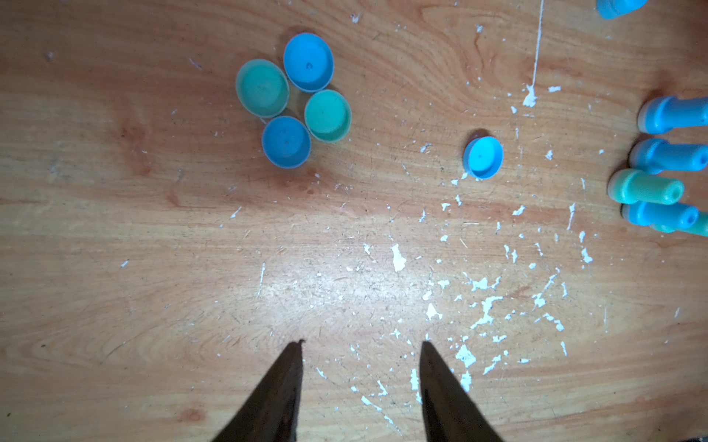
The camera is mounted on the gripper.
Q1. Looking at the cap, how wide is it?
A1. approx. 30 millimeters

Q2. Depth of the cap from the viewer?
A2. approx. 173 millimeters

